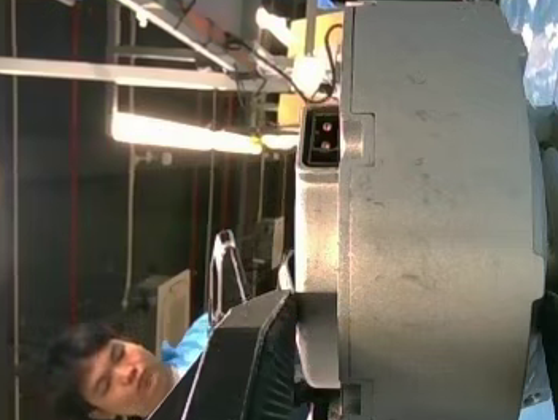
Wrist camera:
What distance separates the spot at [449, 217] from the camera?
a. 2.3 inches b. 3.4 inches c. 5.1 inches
b
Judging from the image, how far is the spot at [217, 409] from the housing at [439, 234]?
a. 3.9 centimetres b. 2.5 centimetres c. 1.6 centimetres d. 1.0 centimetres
a
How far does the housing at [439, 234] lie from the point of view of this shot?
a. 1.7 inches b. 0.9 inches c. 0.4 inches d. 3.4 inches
d
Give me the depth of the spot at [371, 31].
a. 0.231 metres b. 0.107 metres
b
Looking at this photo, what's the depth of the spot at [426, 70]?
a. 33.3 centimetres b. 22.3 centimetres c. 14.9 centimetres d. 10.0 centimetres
d
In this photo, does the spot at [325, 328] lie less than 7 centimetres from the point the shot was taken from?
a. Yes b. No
b
